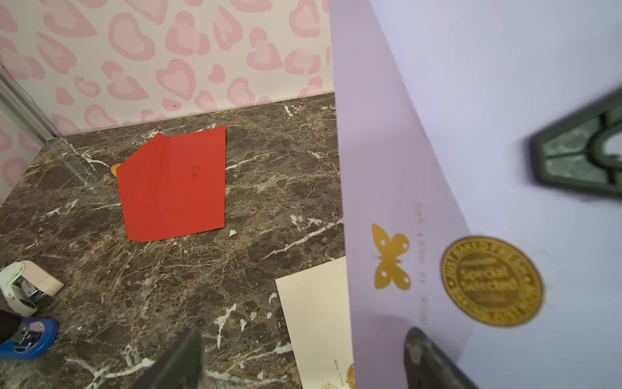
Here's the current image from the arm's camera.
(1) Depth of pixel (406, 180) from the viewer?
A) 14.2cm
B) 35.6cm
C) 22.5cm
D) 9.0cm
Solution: D)
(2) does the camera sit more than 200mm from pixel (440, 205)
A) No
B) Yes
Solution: A)
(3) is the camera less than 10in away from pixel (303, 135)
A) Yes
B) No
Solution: B)
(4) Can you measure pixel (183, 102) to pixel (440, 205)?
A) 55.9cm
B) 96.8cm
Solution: A)
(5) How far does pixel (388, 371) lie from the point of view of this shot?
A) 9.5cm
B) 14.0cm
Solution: A)
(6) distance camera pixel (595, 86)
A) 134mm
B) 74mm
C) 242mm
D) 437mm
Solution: B)
